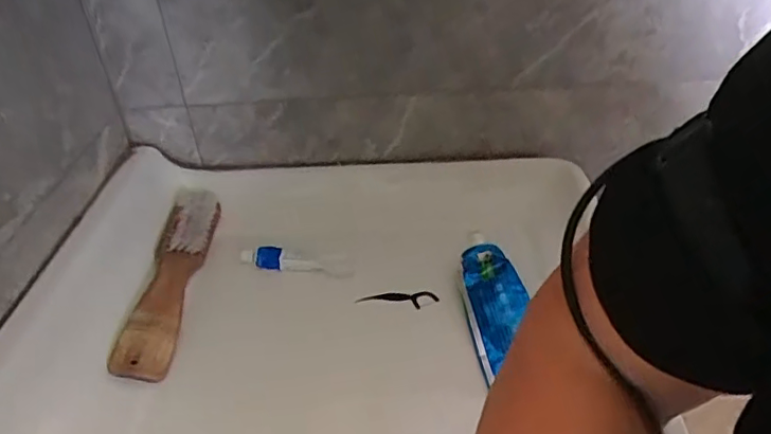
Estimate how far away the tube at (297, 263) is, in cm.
57.3
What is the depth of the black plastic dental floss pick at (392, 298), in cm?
54.3
